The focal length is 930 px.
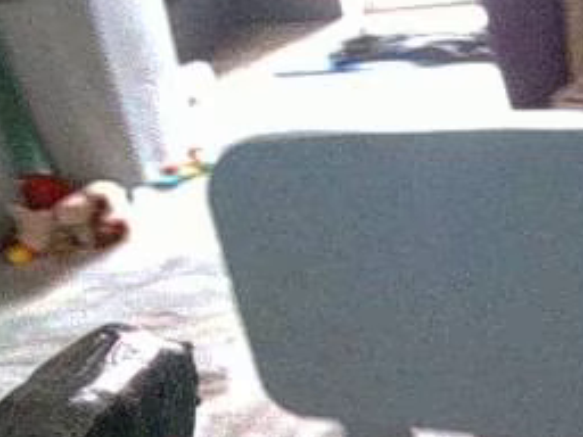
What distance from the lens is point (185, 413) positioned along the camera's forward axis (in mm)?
105

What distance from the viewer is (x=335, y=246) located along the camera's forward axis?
526 millimetres

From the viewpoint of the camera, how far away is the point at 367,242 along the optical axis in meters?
0.52

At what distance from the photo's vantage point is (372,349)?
533 mm

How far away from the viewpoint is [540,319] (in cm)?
47.7
